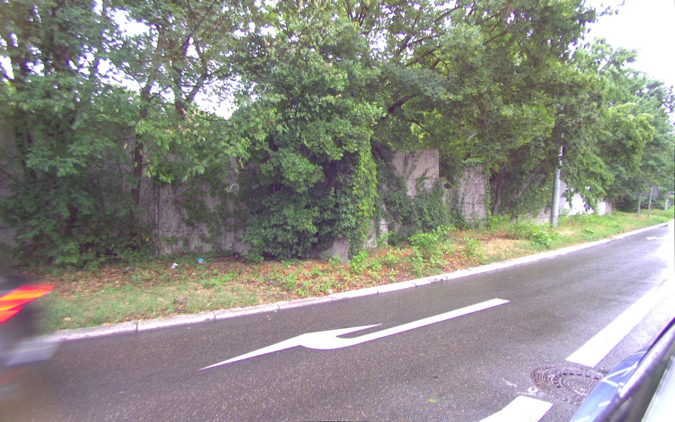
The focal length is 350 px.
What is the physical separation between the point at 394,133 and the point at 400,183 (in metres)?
1.78

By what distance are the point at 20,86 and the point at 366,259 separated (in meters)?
6.81

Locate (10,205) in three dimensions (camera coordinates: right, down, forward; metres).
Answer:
(-5.88, -0.02, 6.37)

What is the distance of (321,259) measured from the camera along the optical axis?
27.6 feet

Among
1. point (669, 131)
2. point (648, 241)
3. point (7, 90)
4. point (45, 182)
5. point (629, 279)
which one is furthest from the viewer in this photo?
point (669, 131)

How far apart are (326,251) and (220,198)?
3.45 m

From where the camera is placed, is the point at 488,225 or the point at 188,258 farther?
the point at 488,225

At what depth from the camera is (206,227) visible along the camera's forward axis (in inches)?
373

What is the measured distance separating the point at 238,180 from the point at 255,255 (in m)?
2.76

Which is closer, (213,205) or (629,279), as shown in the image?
(629,279)

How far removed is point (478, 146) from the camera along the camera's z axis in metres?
10.1

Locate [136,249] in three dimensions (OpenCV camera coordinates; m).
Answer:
(-4.45, 0.92, 7.92)

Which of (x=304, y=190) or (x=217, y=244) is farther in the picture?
(x=217, y=244)

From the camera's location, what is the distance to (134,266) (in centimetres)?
733

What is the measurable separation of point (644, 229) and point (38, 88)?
2820cm

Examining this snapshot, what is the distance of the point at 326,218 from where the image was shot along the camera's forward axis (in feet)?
27.1

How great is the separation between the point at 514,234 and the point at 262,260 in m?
10.1

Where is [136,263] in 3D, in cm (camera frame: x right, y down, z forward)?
(-415, 115, 739)

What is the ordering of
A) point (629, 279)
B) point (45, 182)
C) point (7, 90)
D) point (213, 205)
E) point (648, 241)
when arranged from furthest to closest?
point (648, 241) → point (213, 205) → point (629, 279) → point (45, 182) → point (7, 90)

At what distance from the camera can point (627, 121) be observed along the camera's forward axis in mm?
23325

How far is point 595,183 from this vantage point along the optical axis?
21886mm

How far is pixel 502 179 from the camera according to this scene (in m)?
17.7

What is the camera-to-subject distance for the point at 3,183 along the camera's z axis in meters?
7.73
